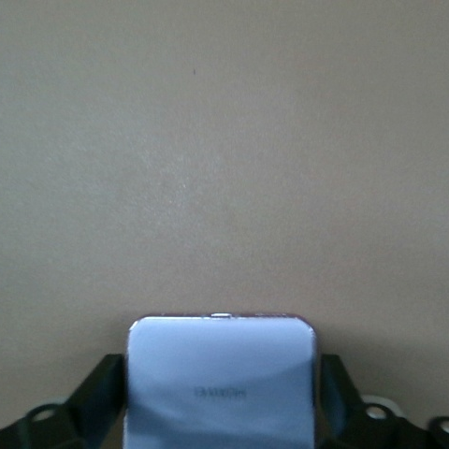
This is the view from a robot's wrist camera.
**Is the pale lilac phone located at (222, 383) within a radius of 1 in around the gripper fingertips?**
Nope

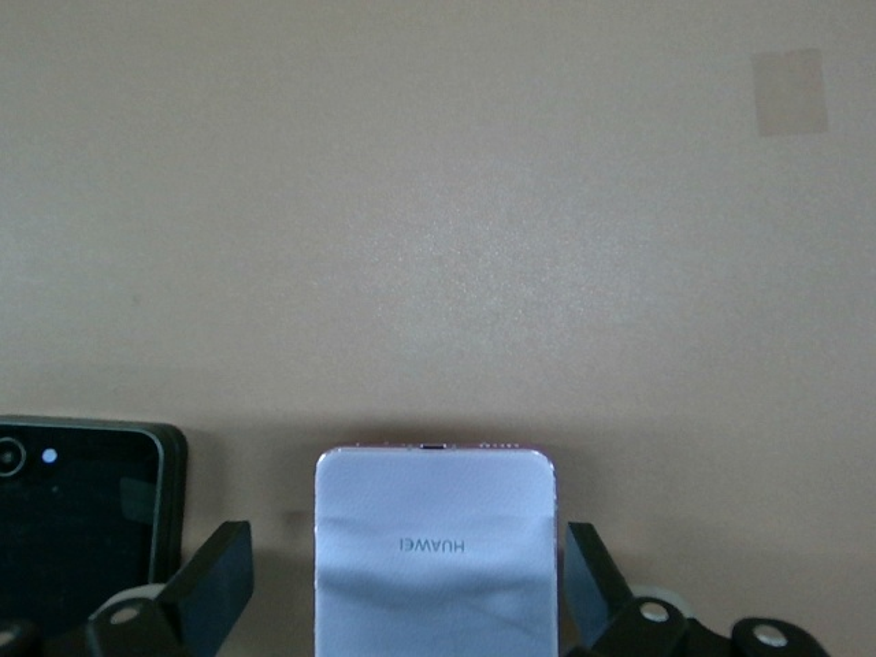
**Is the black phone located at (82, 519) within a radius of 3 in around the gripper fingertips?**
Nope

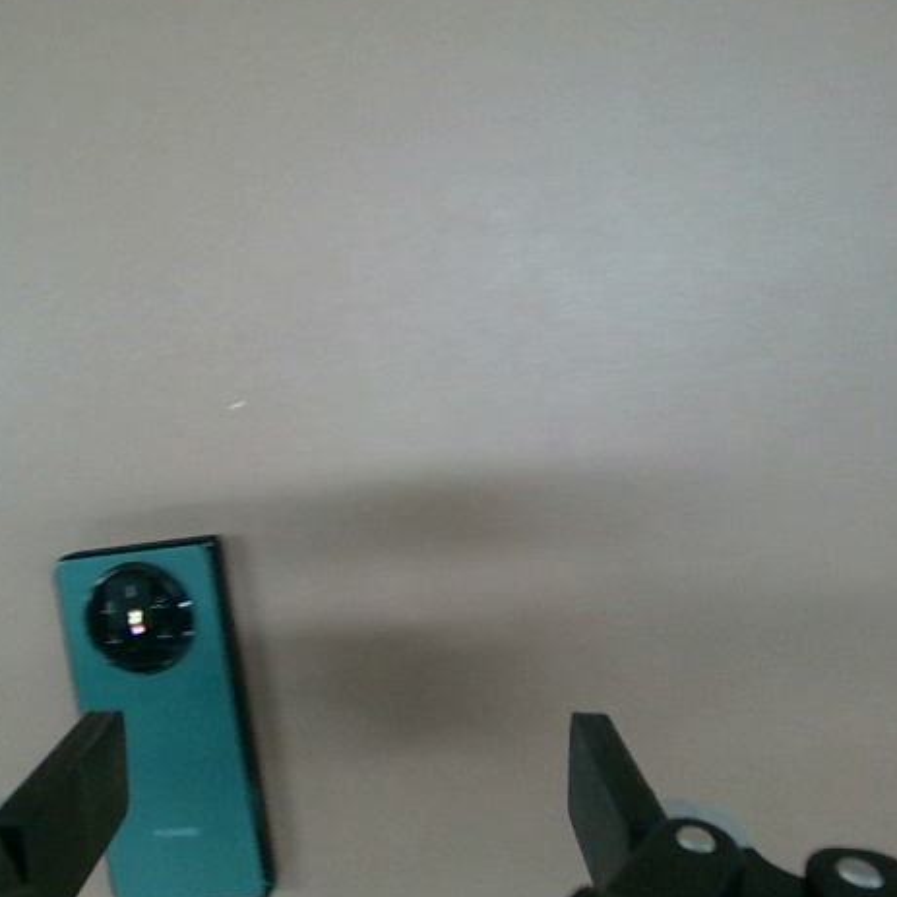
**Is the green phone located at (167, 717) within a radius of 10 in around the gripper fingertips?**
Yep

